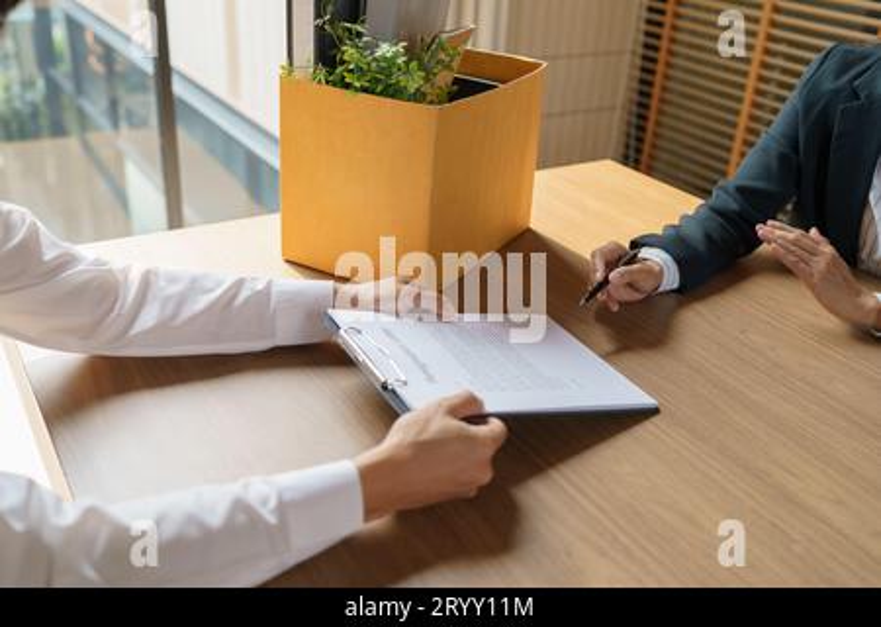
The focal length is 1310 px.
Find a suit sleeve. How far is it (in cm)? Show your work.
Position in the image: (741, 200)
Endpoints: (680, 289), (833, 48)
Apparent span = sqrt((833 - 680)^2 + (289 - 48)^2) = 285 px
Actual span ≈ 35.8 cm
Depth = focal length * actual span / apparent span = 1310 * 35.8 / 285 = 164.6 cm
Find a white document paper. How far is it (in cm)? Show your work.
Position in the image: (490, 367)
Endpoints: (333, 320), (654, 402)
Apparent span = sqrt((654 - 333)^2 + (402 - 320)^2) = 331 px
Actual span ≈ 33.2 cm
Depth = focal length * actual span / apparent span = 1310 * 33.2 / 331 = 131.4 cm
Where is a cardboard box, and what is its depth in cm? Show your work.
Position in the image: (410, 167)
Endpoints: (282, 196), (537, 138)
Apparent span = sqrt((537 - 282)^2 + (196 - 138)^2) = 262 px
Actual span ≈ 29.1 cm
Depth = focal length * actual span / apparent span = 1310 * 29.1 / 262 = 145.5 cm
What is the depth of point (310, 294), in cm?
138.7
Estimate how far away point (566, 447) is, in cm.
124.7
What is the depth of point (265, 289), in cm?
138.4
